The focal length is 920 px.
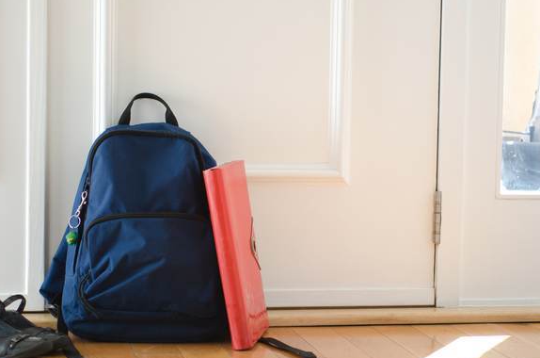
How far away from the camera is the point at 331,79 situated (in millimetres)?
2133

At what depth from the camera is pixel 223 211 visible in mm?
1823

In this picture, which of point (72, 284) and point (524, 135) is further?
point (524, 135)

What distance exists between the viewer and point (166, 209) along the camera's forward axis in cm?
187

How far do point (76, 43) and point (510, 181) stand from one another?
1.08 m

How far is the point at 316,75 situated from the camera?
2.13 m

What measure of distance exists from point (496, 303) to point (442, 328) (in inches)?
7.9

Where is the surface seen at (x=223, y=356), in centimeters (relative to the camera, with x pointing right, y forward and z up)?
(-9, 178, -34)

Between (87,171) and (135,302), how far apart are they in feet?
0.96

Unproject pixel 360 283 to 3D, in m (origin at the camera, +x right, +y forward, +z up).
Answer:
(0.21, 2.16, -0.24)

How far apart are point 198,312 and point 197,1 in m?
0.69

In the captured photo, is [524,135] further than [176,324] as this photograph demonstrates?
Yes

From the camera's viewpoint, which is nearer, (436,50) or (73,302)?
(73,302)

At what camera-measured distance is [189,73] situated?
2.06 meters

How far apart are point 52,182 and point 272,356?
0.63 meters

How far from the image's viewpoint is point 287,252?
2118 mm

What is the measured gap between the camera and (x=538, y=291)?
7.39 ft

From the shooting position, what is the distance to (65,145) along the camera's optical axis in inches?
79.1

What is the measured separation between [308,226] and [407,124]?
0.34m

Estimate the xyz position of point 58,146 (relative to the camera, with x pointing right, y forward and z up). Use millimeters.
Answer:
(-464, 2012, 71)

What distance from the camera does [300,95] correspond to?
6.95ft
